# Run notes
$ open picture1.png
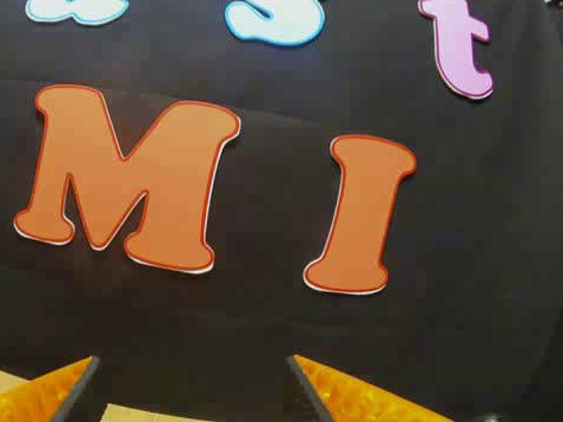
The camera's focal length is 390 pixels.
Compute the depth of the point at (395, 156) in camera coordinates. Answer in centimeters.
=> 60.5 centimeters
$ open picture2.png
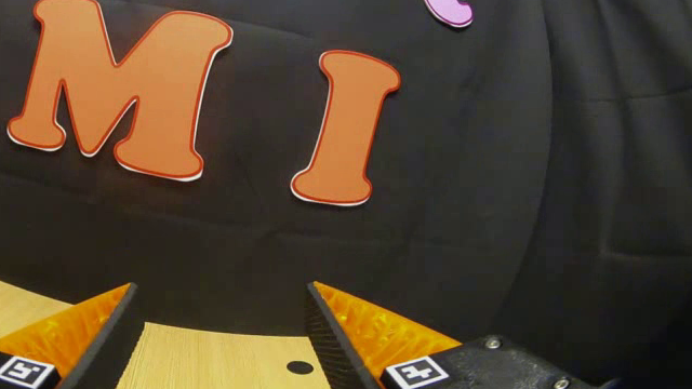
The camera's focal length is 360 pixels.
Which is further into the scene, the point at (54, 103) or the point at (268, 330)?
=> the point at (268, 330)
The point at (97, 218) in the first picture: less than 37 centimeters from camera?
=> no
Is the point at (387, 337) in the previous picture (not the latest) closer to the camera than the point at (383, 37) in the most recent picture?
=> no
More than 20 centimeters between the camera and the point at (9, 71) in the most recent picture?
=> yes
